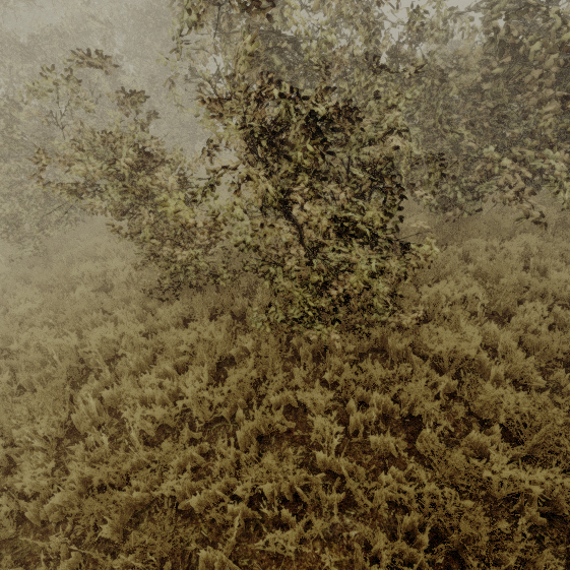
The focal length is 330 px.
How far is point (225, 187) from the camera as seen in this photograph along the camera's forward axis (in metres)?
11.8

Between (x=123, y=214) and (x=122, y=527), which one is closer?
(x=122, y=527)

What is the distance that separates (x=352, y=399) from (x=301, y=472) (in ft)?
3.72

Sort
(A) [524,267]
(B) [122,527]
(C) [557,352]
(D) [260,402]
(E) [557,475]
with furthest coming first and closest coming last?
(A) [524,267], (C) [557,352], (D) [260,402], (B) [122,527], (E) [557,475]

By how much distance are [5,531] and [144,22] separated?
1143cm

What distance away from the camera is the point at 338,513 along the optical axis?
3.42m

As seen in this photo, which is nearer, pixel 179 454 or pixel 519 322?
pixel 179 454

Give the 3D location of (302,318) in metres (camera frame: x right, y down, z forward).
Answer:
(0.19, 0.38, 3.71)

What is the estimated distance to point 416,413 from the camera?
12.9 ft

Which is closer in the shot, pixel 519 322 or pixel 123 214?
pixel 123 214

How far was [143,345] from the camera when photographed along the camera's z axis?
564 cm

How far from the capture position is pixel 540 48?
455 cm

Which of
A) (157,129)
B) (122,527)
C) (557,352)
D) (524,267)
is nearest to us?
(122,527)

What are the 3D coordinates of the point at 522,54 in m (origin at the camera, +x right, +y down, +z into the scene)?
(3.58, -3.48, 5.01)

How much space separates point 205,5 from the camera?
9.19 ft

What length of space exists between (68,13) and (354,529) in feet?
39.8

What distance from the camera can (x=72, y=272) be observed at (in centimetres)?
702

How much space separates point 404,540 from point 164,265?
4851 millimetres

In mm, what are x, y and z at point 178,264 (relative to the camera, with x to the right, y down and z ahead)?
(-1720, -325, 5185)

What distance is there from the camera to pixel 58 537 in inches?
131

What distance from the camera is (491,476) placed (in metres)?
3.09

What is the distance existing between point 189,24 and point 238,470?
4.36 m

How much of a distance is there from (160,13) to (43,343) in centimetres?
988
